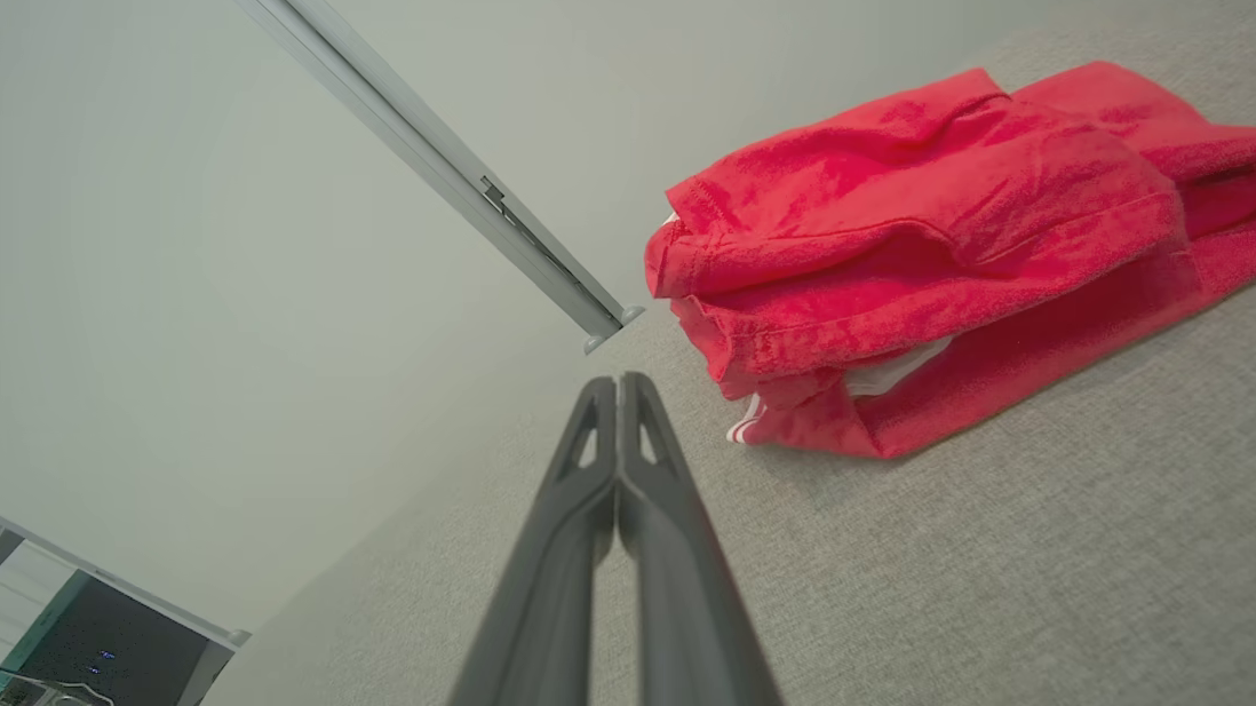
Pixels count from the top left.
<question>What's the end-to-end length of the garment?</question>
<answer>Judging from the image, the garment is about 18.1 cm long.</answer>
<question>Distance between the garment and the dark cabinet please</question>
<answer>The 3D distance between the garment and the dark cabinet comes to 237.3 cm.</answer>
